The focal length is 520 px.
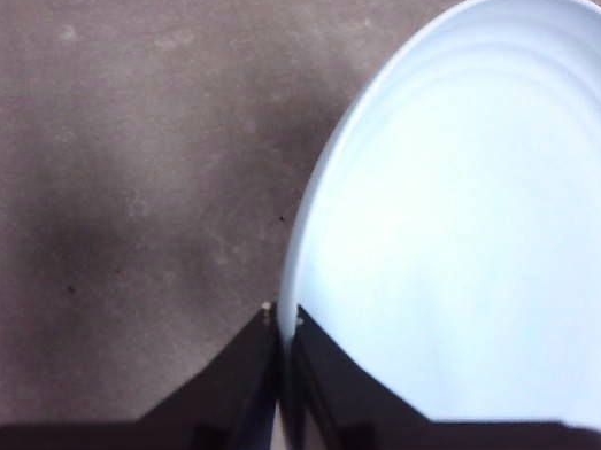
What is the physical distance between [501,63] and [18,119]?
0.307 metres

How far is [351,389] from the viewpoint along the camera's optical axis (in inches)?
3.50

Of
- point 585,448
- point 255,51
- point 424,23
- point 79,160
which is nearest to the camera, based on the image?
point 585,448

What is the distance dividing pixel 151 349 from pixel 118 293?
40 millimetres

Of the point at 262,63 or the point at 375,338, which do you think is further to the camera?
the point at 262,63

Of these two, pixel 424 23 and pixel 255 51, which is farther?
pixel 424 23

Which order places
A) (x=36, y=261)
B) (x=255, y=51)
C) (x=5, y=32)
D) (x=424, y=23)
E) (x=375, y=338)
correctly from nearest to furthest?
(x=375, y=338) < (x=36, y=261) < (x=5, y=32) < (x=255, y=51) < (x=424, y=23)

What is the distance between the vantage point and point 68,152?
0.346 meters

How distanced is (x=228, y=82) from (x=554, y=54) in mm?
266

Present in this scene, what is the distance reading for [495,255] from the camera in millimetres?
190

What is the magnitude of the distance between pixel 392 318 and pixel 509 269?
55 mm

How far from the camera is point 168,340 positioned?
0.317 m

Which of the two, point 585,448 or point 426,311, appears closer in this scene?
point 585,448

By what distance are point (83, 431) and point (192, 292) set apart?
279 millimetres

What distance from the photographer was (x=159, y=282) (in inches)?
12.90

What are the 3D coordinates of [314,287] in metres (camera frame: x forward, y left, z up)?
(0.148, -0.004, -0.018)

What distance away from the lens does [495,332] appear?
19.0 centimetres

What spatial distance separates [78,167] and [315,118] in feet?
0.586

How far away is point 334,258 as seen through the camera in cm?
15.3

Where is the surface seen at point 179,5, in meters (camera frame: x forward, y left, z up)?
(0.421, 0.098, 0.179)

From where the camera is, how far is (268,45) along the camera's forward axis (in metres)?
0.429

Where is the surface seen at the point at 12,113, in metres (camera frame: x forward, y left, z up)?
(0.346, 0.194, 0.076)

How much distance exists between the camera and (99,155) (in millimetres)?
350
